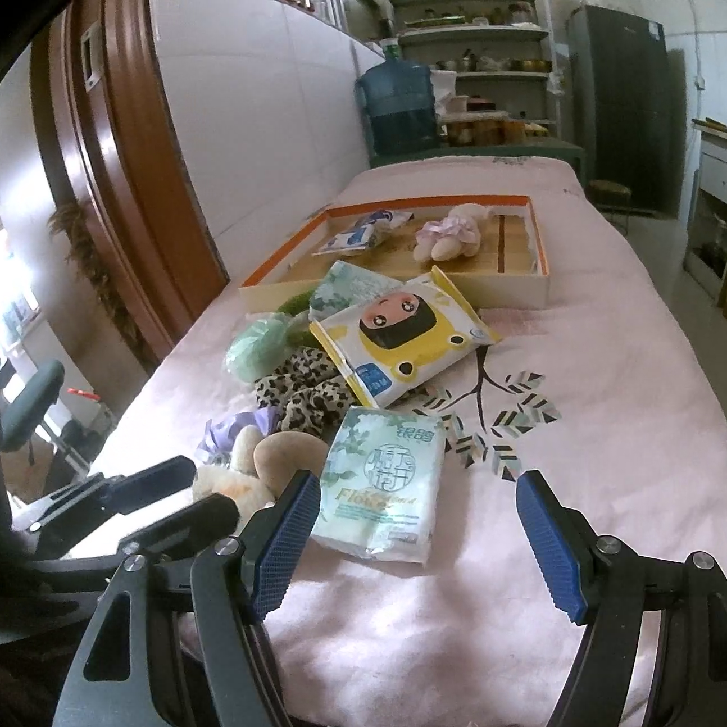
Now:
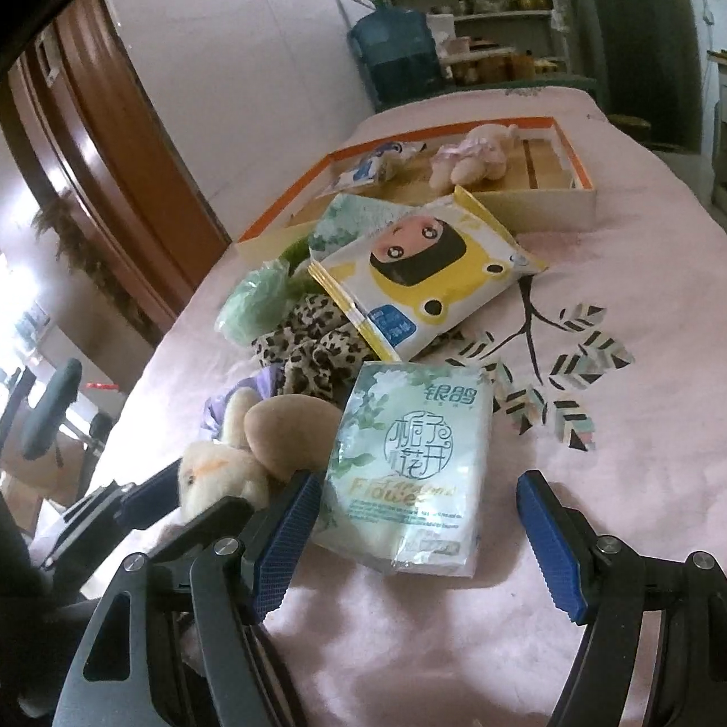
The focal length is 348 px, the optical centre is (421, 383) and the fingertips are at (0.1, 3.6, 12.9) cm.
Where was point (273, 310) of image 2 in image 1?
[274, 355]
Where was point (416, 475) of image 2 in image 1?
[387, 488]
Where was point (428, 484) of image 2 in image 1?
[395, 495]
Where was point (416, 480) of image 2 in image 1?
[387, 492]
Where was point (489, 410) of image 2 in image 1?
[442, 448]
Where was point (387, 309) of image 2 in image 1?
[370, 367]
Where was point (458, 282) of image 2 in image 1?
[427, 349]
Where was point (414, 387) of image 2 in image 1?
[388, 427]
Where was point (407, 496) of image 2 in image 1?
[379, 503]
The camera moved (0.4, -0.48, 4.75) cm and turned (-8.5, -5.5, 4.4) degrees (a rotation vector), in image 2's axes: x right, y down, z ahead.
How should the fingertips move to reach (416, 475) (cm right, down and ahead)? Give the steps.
In image 1: (387, 488)
Lens distortion: too large to triangulate
Depth by eye ≈ 11.3 cm
Right of the camera = (x - centre x) × depth / focal length = (416 - 421) × 11.3 / 348 = -0.2 cm
Down from the camera = (y - centre y) × depth / focal length = (475 - 383) × 11.3 / 348 = 3.0 cm
From the fingertips = (right, down, depth) - fingertips = (-0.2, 3.0, 11.3) - (0.1, 3.6, 12.9) = (-0.3, -0.6, -1.6) cm
Would the fingertips close on that exact spot? maybe
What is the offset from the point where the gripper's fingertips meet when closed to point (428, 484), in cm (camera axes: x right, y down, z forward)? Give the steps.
In image 1: (395, 495)
Lens distortion: too large to triangulate
Depth by eye ≈ 11.1 cm
Right of the camera = (x - centre x) × depth / focal length = (428 - 421) × 11.1 / 348 = 0.2 cm
Down from the camera = (y - centre y) × depth / focal length = (484 - 383) × 11.1 / 348 = 3.2 cm
From the fingertips = (right, down, depth) - fingertips = (0.2, 3.2, 11.1) - (0.1, 3.6, 12.9) = (0.1, -0.4, -1.8) cm
Would the fingertips close on that exact spot? yes
